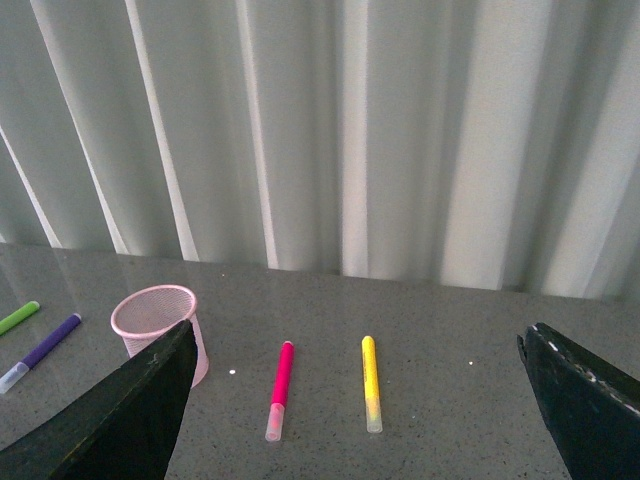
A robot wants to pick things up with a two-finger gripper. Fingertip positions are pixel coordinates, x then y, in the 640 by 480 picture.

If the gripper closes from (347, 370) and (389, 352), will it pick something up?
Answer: Yes

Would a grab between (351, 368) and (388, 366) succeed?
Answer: Yes

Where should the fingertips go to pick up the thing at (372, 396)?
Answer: [[355, 378], [385, 379]]

